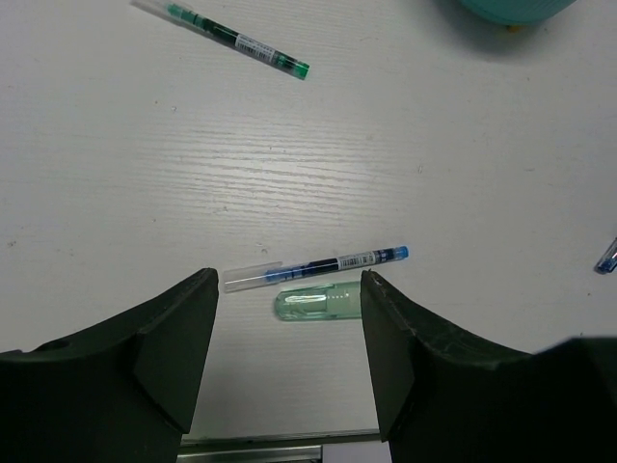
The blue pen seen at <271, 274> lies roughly 12.9 cm from the fingertips.
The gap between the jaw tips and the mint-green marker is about 20.4 cm.
